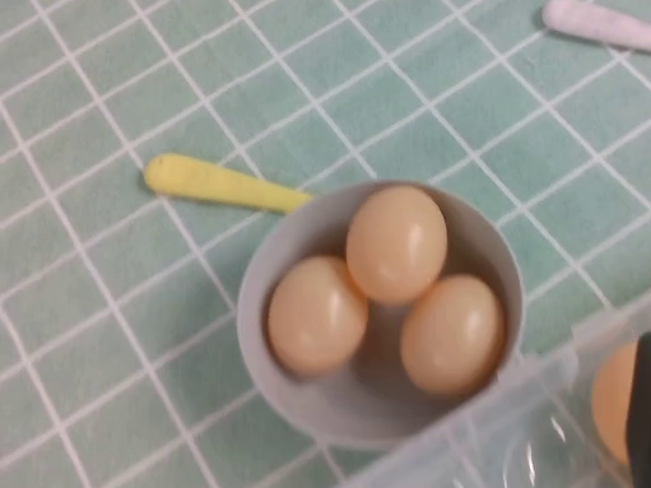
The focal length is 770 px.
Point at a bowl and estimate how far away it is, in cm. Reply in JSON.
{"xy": [287, 391], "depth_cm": 33.4}
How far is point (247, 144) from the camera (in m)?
0.439
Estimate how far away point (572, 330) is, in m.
0.365
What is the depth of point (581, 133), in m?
0.413
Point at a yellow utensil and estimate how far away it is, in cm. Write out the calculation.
Location: (223, 184)
Edge pixels: (223, 204), (230, 168)
Size in the image = √((230 - 223)² + (204 - 168)²) = 37 px
Physical size ≈ 2.1 cm
Depth = focal length × physical size / size in the image = 770 × 2.1 / 37 = 43.7 cm
